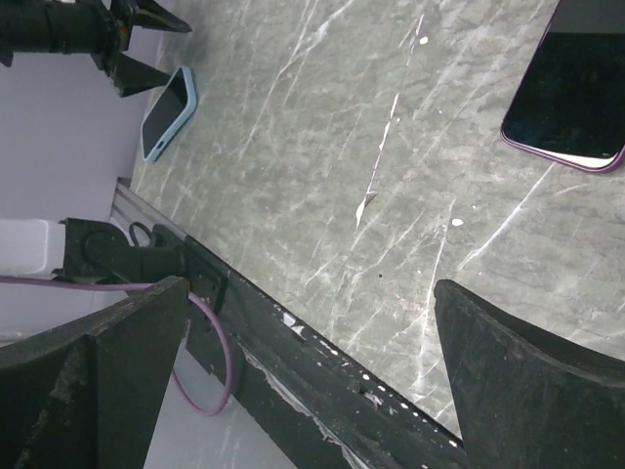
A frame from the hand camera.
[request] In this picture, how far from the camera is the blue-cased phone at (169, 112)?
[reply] 23.6in
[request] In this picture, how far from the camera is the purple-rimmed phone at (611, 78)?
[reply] 8.7in
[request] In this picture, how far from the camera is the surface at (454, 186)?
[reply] 11.4in
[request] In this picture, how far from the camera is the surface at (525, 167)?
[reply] 10.1in
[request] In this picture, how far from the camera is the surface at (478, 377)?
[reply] 4.1in
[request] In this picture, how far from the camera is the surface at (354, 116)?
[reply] 14.3in
